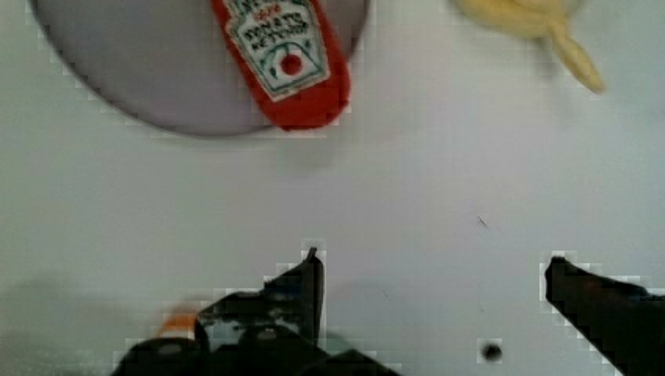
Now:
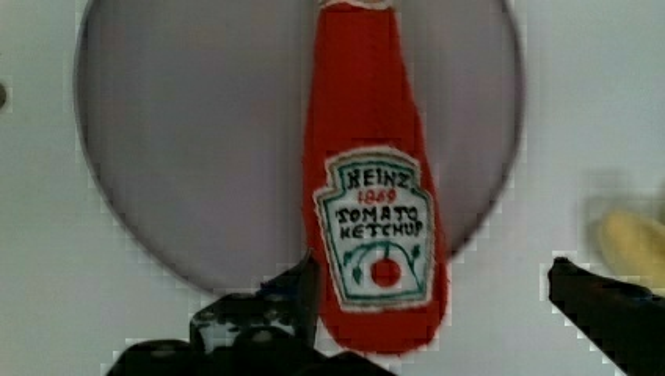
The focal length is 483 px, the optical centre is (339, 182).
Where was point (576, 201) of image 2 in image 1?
hidden
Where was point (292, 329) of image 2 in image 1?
on the gripper
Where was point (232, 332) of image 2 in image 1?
on the gripper
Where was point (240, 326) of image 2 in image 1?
on the gripper
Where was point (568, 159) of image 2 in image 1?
hidden
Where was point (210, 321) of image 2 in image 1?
on the gripper
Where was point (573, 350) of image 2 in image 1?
out of view
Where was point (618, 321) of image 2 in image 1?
on the gripper
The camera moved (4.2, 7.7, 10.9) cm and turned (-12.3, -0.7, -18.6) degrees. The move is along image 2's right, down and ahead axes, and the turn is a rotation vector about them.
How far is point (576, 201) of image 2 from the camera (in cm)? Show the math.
In image 1: hidden, so can't triangulate
Depth by eye ≈ 27.5 cm
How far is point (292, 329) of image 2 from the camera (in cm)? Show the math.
In image 1: it moves with the camera, so can't triangulate
Depth by eye ≈ 10.6 cm
